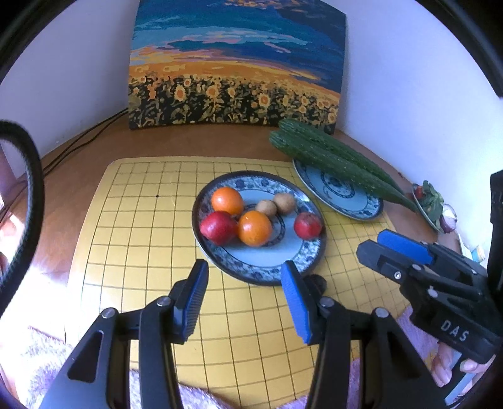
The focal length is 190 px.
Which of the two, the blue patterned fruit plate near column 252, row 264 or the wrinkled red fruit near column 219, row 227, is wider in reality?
blue patterned fruit plate
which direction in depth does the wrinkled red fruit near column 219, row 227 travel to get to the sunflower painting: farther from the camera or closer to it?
farther
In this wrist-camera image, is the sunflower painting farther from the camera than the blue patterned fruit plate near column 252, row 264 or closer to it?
farther
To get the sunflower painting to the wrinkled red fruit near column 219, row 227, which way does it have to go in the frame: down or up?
down
